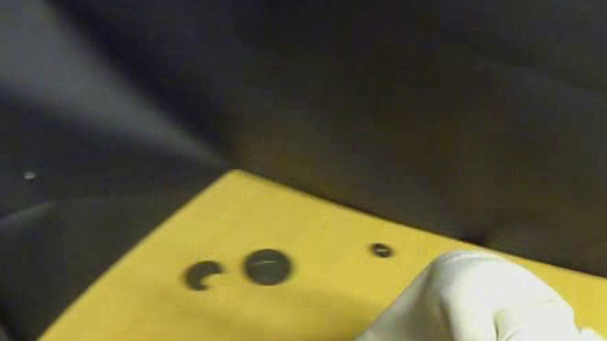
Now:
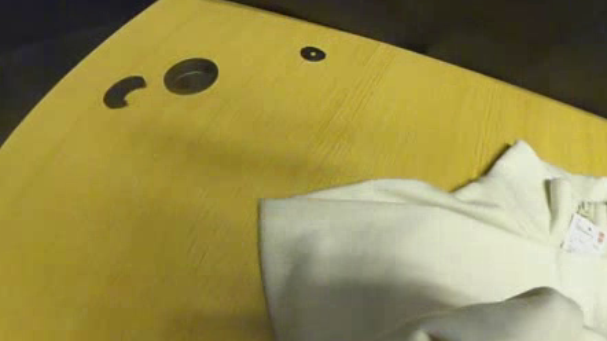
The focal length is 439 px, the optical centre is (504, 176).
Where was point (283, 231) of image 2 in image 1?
out of view
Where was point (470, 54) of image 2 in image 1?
[533, 246]
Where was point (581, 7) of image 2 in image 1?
out of view
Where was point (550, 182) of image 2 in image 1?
out of view
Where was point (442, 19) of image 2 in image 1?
[507, 219]
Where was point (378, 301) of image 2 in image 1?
out of view
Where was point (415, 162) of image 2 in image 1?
out of view
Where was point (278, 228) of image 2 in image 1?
out of view
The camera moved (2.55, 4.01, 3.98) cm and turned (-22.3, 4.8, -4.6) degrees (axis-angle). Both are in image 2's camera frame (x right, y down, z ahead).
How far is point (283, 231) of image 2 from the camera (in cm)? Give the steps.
Same point in image 1: out of view, so can't triangulate
Depth ≈ 28.9 cm
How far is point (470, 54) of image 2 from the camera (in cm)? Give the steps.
Same point in image 1: (533, 246)
Lens distortion: too large to triangulate
Depth ≈ 41.0 cm
